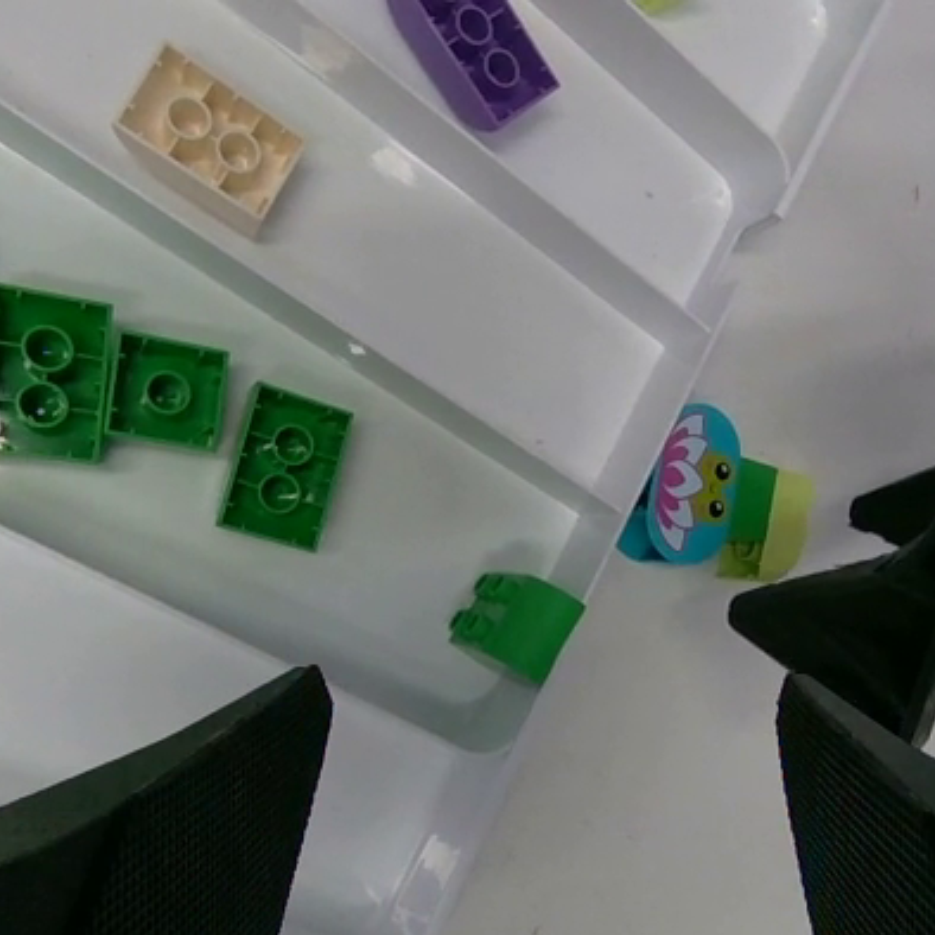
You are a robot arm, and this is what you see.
In a copy of this image mirrored top-to-bottom, is the small green brick near column 285, row 473 to the right or left of the purple brick near column 475, row 48?
left
Trimming the image upward from its lower edge, which of the purple brick near column 475, row 48 or the small green brick near column 285, row 473 is the last to be trimmed off?
the purple brick
A caption banner slides in from one edge of the photo. From which edge, bottom or top, must it come to cover the purple brick near column 475, row 48 before the small green brick near column 285, row 473?
top
If the small green brick near column 285, row 473's image x-coordinate (increasing rightward) were mistakenly reported using the purple brick near column 475, row 48's, would the value be too small or too large?
too large
